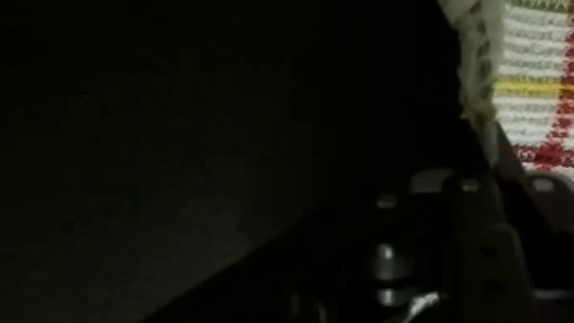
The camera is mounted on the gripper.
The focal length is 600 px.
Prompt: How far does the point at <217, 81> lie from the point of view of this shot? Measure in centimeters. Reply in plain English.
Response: 21.8 cm or so.

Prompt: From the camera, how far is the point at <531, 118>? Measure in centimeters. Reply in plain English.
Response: Roughly 19.0 cm from the viewpoint.

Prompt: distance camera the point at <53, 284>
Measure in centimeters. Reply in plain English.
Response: I'd say 24.7 cm.

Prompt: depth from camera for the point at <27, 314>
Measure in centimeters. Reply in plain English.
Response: 25.2 cm, roughly.

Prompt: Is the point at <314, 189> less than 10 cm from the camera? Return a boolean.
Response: false

